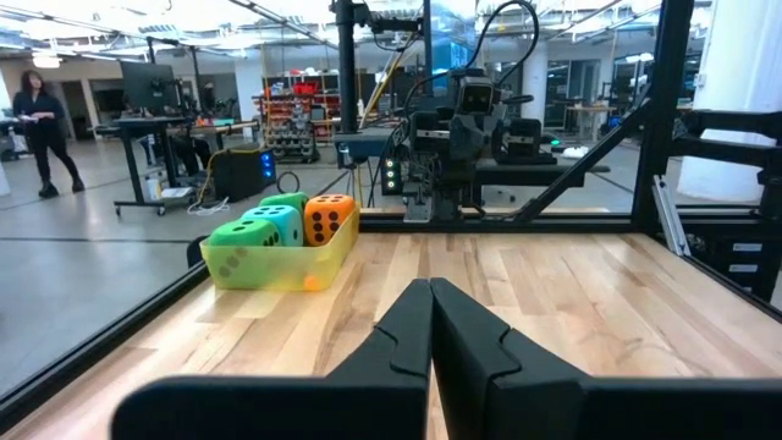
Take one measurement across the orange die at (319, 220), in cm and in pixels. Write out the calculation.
Actual span ≈ 7.4 cm
Edge pixels: (304, 220), (345, 220)
Span in the image = 345 - 304 = 41 px
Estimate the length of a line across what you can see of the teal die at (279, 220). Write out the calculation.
Actual span ≈ 8.5 cm
Edge pixels: (258, 207), (302, 235)
Span in the image = √((302 - 258)² + (235 - 207)²) = 52 px
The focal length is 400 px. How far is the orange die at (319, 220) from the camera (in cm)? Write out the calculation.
Distance from the camera = focal length · actual span / span in the image = 400 · 7.4 / 41 = 72.2 cm
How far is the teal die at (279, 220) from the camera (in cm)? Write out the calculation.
Distance from the camera = focal length · actual span / span in the image = 400 · 8.5 / 52 = 65.4 cm
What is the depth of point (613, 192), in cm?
338.3
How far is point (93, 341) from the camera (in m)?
0.411
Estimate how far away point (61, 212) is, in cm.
432.0
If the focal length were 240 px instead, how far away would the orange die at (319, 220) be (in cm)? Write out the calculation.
Distance from the camera = focal length · actual span / span in the image = 240 · 7.4 / 41 = 43.3 cm
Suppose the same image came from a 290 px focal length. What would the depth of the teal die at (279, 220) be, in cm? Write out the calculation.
Distance from the camera = focal length · actual span / span in the image = 290 · 8.5 / 52 = 47.4 cm
